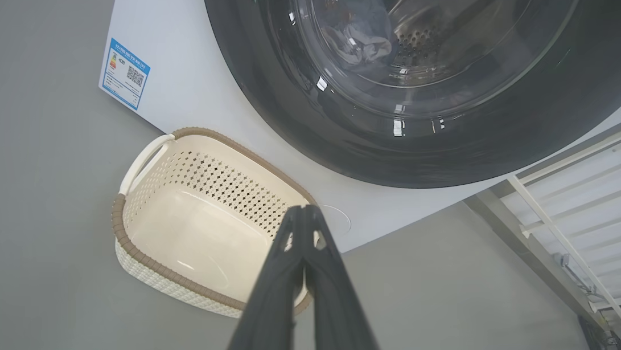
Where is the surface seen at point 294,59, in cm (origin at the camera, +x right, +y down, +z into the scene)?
(-2.0, -14.6, 34.6)

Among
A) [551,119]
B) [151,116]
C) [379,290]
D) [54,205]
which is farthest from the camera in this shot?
[379,290]

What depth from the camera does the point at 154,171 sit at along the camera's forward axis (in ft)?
1.301

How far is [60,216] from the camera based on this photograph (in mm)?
373

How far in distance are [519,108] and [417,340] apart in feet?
2.022

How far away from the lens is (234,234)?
1.758 feet

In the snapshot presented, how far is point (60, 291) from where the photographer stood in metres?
0.337

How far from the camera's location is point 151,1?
1.154ft

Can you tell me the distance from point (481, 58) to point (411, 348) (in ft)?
2.117

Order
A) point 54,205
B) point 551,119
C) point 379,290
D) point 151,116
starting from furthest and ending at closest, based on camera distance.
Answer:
point 379,290
point 151,116
point 54,205
point 551,119

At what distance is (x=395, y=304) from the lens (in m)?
0.707

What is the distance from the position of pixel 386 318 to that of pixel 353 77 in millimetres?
557

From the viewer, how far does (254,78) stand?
357 mm

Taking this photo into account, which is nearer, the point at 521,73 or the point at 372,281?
the point at 521,73

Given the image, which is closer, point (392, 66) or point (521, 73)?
point (521, 73)

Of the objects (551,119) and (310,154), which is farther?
(310,154)

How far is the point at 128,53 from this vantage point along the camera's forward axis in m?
0.413

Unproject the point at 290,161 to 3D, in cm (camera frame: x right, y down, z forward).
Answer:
(-3.5, -2.4, 49.1)

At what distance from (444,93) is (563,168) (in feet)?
4.474

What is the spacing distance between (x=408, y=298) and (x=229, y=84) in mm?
696

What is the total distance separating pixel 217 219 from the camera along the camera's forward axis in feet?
1.733

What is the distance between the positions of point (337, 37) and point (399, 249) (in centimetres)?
65.0

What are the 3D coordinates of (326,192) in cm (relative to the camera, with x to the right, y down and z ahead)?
(3.0, 3.3, 52.7)
